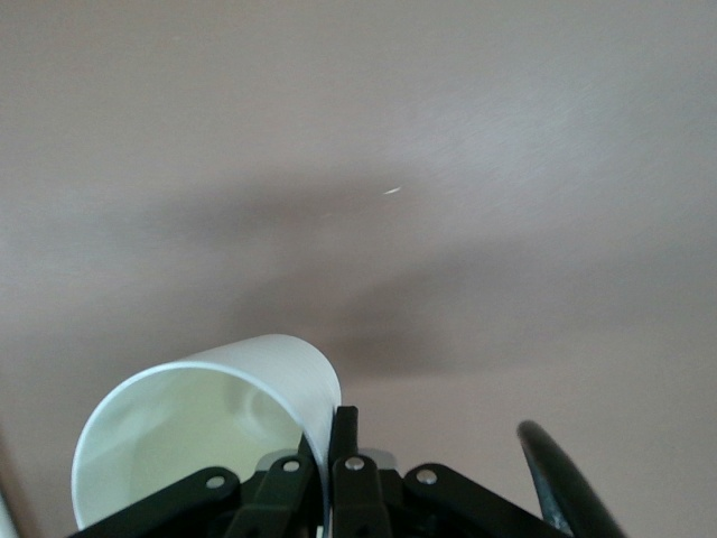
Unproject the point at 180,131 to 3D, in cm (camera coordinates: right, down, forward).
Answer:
(-10.1, -7.8, 24.2)

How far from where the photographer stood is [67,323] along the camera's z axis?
0.267 meters

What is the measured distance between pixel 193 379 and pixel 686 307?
259 millimetres

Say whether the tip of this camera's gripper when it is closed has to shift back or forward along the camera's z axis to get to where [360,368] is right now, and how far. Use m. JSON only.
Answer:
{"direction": "forward", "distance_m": 0.095}

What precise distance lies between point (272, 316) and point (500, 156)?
0.514 ft

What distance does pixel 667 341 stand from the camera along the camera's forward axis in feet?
0.796

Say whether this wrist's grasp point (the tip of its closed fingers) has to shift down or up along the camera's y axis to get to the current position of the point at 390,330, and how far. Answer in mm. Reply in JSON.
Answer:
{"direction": "up", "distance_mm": 25}

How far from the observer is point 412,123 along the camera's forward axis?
0.762 ft

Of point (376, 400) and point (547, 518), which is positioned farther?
point (376, 400)

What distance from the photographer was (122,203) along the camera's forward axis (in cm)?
25.1

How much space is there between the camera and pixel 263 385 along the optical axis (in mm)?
131

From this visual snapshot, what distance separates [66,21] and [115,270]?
0.456ft

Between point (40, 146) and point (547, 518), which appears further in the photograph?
point (40, 146)

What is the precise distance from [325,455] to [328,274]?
0.429 ft

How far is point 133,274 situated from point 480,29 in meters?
0.237

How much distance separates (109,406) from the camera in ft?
0.439

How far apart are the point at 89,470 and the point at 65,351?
0.172 metres

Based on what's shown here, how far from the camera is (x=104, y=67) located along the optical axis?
0.783 ft

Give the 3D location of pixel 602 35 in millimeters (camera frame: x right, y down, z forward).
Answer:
(122, -120, 218)

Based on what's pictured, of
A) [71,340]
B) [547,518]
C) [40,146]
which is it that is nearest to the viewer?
[547,518]

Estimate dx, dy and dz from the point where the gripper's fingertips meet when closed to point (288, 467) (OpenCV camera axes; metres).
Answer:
(-0.009, -0.007, -0.048)

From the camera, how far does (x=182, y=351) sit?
265 millimetres

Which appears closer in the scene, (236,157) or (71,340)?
(236,157)

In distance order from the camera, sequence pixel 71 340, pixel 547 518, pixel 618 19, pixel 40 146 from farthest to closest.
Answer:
pixel 71 340 → pixel 40 146 → pixel 618 19 → pixel 547 518

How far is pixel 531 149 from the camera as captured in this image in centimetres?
23.0

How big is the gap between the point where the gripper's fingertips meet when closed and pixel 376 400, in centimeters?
10.2

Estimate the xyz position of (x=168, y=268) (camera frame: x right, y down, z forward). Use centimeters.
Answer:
(-11.4, -0.1, 25.6)
